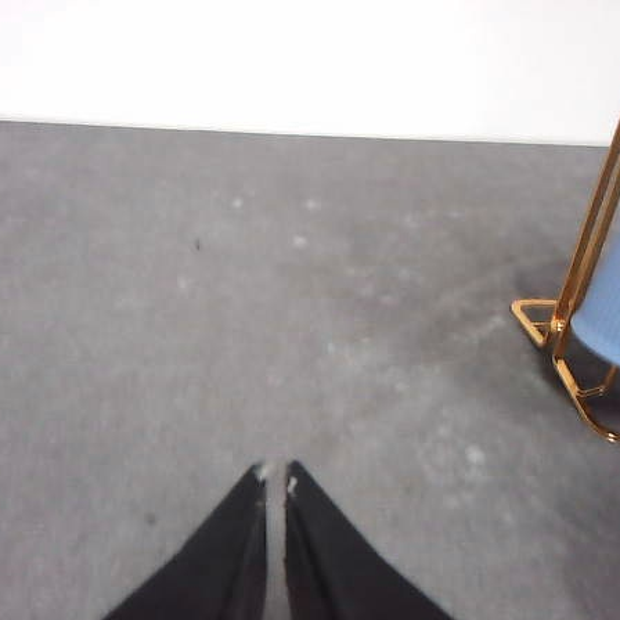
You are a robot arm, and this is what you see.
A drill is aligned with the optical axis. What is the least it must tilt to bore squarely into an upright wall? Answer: 32°
